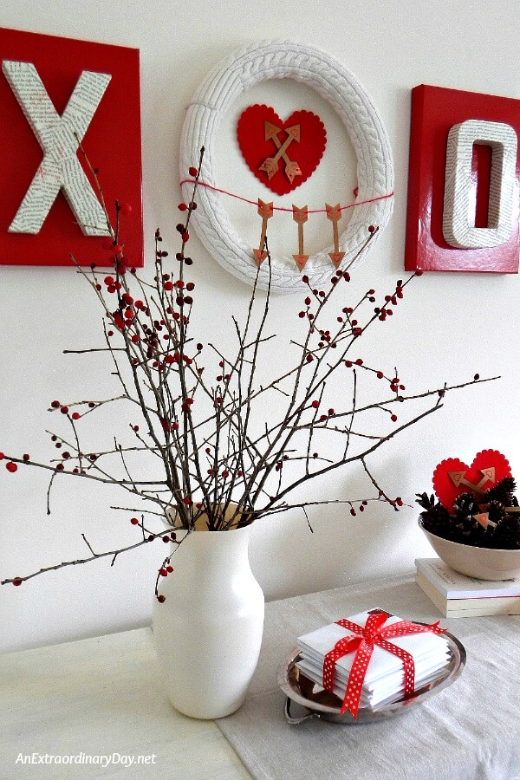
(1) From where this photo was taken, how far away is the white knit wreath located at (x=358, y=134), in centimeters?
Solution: 155.3 cm
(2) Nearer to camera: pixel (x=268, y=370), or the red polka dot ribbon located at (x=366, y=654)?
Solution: The red polka dot ribbon located at (x=366, y=654)
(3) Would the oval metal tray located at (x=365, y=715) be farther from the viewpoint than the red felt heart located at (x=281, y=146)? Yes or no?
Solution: No
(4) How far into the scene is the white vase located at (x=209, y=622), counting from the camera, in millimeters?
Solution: 1261 mm
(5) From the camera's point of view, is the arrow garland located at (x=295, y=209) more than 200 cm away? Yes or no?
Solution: No
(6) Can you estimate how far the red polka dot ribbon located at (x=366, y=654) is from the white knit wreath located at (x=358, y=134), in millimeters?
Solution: 738 mm
